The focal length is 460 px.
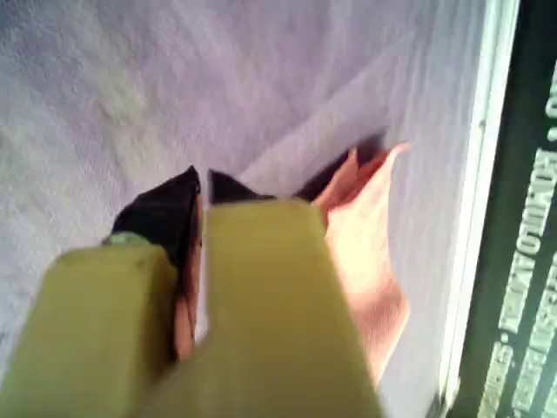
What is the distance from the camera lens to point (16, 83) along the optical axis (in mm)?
93

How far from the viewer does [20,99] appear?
94 millimetres

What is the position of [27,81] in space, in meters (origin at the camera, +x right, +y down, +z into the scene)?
(-0.048, -0.028, 0.095)

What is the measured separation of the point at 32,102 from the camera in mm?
96

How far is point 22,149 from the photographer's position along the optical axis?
0.319 feet

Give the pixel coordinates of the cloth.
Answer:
(365, 252)

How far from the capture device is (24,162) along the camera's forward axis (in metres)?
0.098

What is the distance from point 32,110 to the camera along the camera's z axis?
0.097 metres

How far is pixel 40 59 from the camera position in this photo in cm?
9.6

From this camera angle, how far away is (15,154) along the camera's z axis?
96 millimetres
